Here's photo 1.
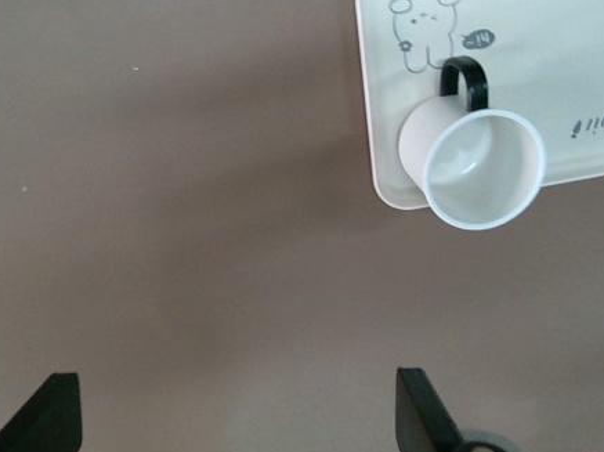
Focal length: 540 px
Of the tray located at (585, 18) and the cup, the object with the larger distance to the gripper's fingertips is the tray.
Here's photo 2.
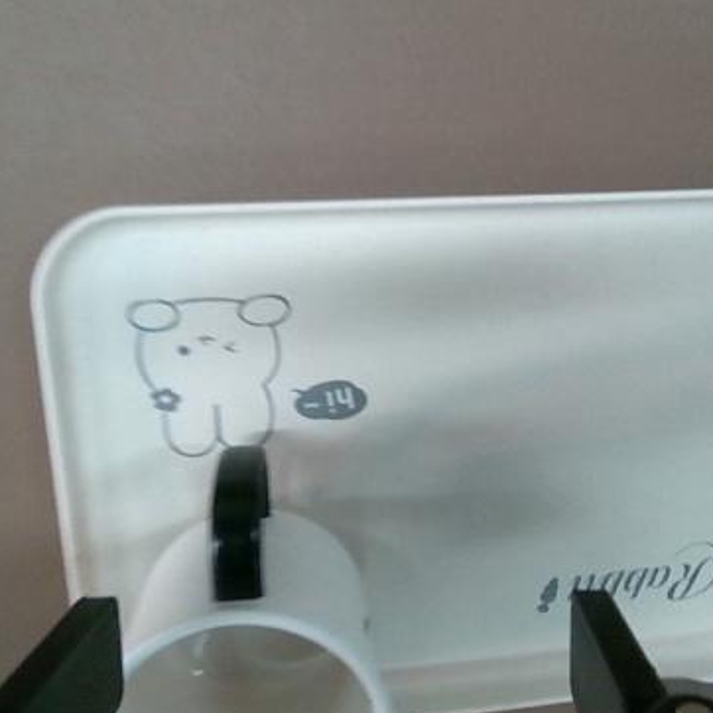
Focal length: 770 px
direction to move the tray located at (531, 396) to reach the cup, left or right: left
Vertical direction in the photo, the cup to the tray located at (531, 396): up.
